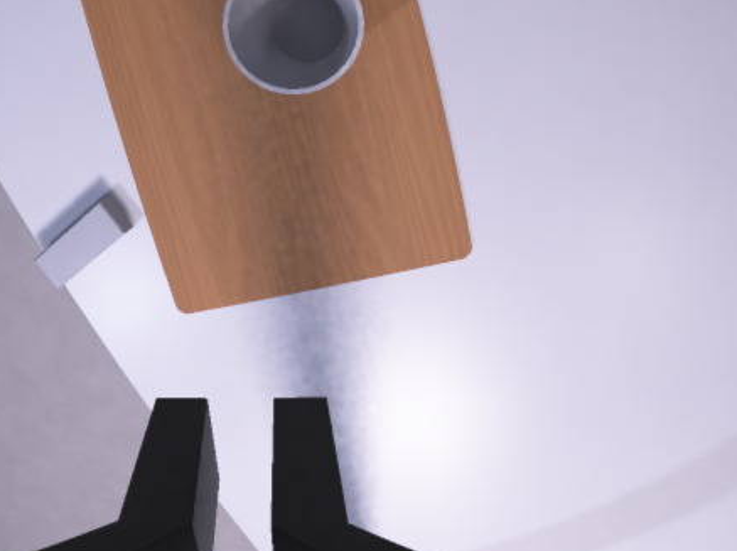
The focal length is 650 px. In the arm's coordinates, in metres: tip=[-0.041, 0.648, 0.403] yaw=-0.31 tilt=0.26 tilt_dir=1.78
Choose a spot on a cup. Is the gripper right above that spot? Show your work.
Cup: pixel (292, 24)
Where the gripper would land: (344, 138)
Error right in the picture ~ -0.034 m
Error up in the picture ~ 0.080 m
Picture right, in the arm's axes = (cos(yaw), sin(yaw)) = (cos(-0.31), sin(-0.31)) = (0.952, -0.305)
Picture up, in the arm's axes = (-sin(yaw), cos(yaw)) = (0.305, 0.952)
Move = error right * picture right + error up * picture up = -0.034 * (0.952, -0.305) + 0.080 * (0.305, 0.952) = (-0.008, 0.087) m
New position = tip + move = (-0.041, 0.648) + (-0.008, 0.087) = (-0.049, 0.735) m
Distance to move = sqrt((-0.008)**2 + 0.087**2) = 0.087 m
Lined up (within 0.02 m)? 0.087 >= 0.02, so no
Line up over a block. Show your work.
Block: pixel (83, 241)
Where the gripper would land: (344, 138)
Error right in the picture ~ -0.201 m
Error up in the picture ~ -0.075 m
Picture right, in the arm's axes = (cos(yaw), sin(yaw)) = (cos(-0.31), sin(-0.31)) = (0.952, -0.305)
Picture up, in the arm's axes = (-sin(yaw), cos(yaw)) = (0.305, 0.952)
Move = error right * picture right + error up * picture up = -0.201 * (0.952, -0.305) + (-0.075) * (0.305, 0.952) = (-0.214, -0.010) m
New position = tip + move = (-0.041, 0.648) + (-0.214, -0.010) = (-0.255, 0.638) m
Distance to move = sqrt((-0.214)**2 + (-0.010)**2) = 0.214 m
Lined up before the move (within 0.02 m)? 0.214 >= 0.02, so no
